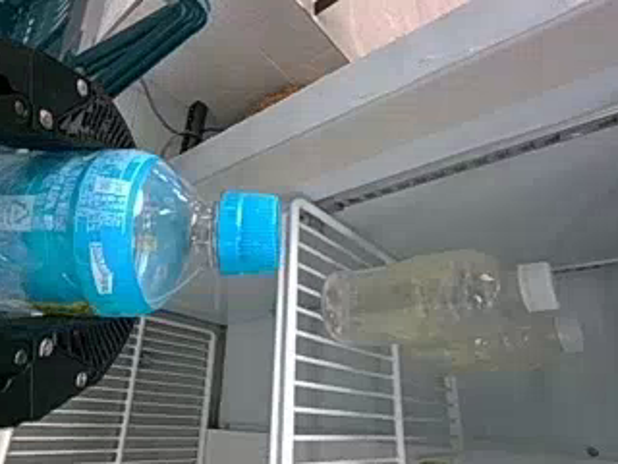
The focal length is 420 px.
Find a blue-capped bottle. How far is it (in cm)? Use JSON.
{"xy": [66, 234], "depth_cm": 13.6}
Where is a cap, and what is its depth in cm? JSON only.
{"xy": [248, 232], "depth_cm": 15.6}
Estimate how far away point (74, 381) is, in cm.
13.6
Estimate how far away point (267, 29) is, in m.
1.05
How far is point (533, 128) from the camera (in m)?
0.26
